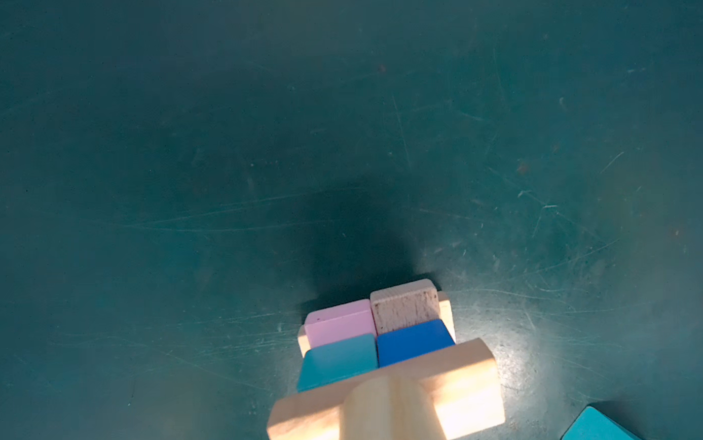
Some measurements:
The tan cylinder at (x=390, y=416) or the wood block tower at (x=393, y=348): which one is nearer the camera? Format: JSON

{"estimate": "tan cylinder"}

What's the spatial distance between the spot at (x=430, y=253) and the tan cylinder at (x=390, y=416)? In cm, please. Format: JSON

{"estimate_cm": 9.8}

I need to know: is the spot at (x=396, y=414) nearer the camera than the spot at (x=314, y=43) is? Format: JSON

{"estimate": true}

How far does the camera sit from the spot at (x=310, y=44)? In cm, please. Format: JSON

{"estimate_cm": 16.3}

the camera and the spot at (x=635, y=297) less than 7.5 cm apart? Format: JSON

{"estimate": false}

